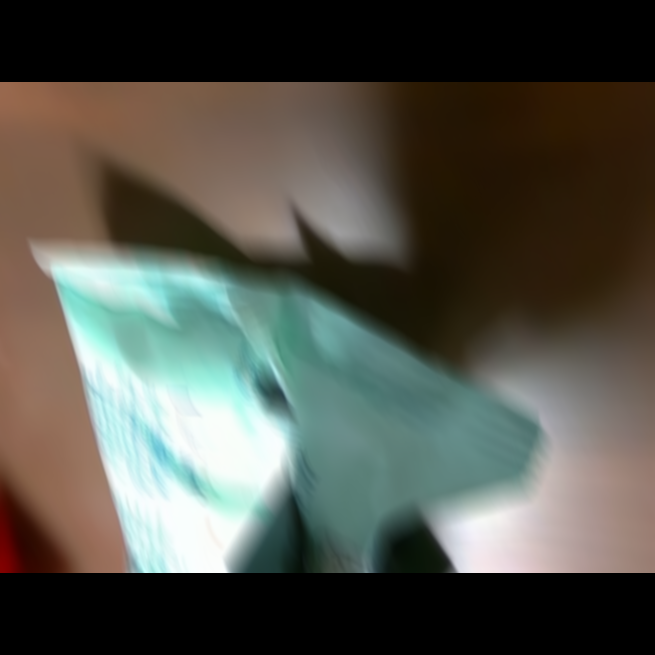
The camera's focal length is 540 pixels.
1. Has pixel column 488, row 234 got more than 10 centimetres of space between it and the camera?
no
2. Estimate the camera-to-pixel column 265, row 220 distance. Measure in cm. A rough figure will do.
9 centimetres
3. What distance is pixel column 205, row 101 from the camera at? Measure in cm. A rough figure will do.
8 centimetres
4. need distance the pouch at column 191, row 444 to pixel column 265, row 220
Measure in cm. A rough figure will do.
4 centimetres
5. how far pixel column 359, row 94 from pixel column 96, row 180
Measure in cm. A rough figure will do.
5 centimetres
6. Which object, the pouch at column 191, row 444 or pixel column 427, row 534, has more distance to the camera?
the pouch at column 191, row 444
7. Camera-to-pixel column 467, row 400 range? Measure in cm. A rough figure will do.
8 centimetres
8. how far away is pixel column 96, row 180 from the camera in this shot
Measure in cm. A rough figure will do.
9 centimetres
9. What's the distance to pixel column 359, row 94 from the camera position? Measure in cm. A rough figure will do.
8 centimetres
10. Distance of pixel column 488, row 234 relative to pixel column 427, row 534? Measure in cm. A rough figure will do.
4 centimetres
